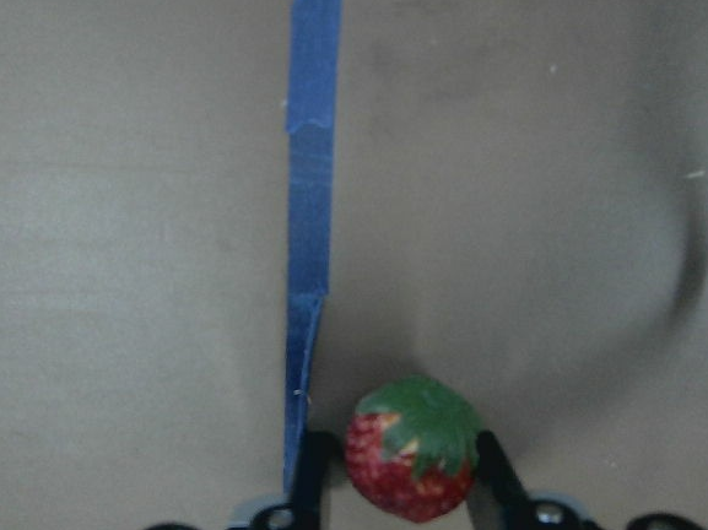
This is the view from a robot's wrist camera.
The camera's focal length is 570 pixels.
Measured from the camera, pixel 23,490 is 153 millimeters away.
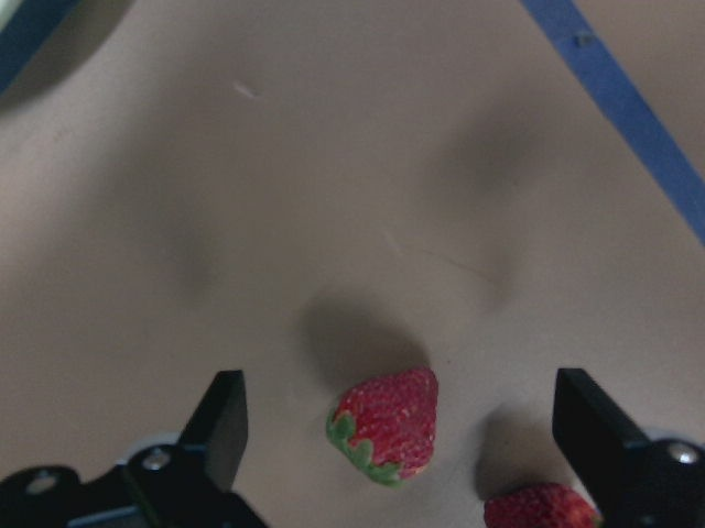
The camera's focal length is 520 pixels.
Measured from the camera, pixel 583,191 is 150 millimeters away.
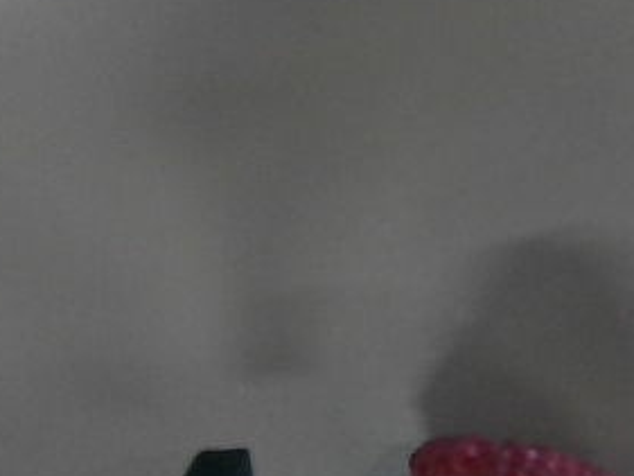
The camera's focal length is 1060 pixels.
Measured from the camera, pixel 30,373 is 171 millimeters away.
